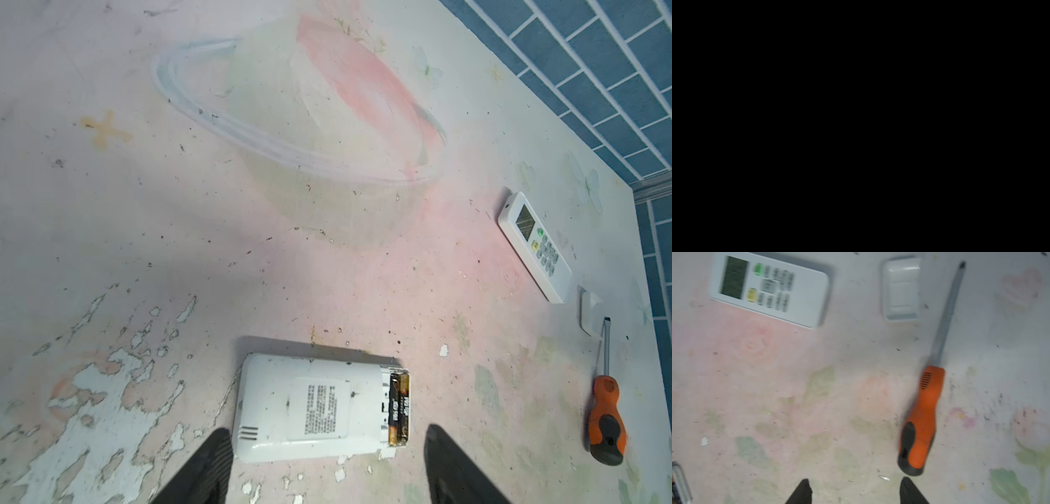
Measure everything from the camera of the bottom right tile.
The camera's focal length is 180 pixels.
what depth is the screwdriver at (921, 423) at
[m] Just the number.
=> 0.168
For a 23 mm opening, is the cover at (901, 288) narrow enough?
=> no
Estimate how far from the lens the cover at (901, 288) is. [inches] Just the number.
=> 7.3
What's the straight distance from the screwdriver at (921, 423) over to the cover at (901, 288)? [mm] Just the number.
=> 129
